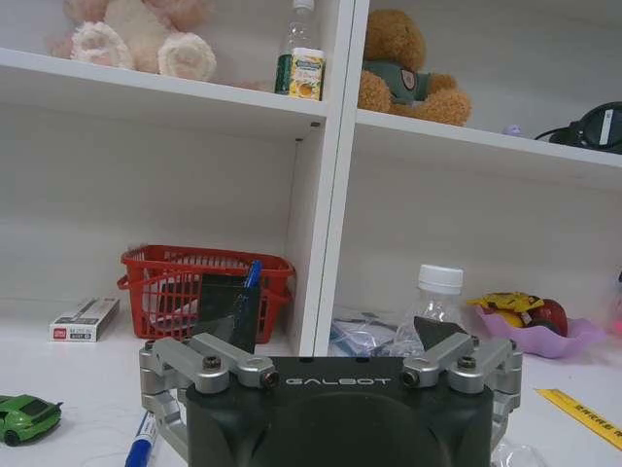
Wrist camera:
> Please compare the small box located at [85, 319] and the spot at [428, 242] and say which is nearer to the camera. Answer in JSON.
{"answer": "small box located at [85, 319]"}
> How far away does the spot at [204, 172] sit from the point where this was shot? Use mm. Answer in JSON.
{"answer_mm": 679}
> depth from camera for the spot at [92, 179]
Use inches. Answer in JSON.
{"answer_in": 25.5}
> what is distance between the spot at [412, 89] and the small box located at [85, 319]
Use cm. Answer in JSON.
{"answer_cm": 62.5}
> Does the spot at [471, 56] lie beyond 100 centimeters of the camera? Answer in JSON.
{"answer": false}
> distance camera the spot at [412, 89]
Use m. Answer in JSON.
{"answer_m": 0.650}
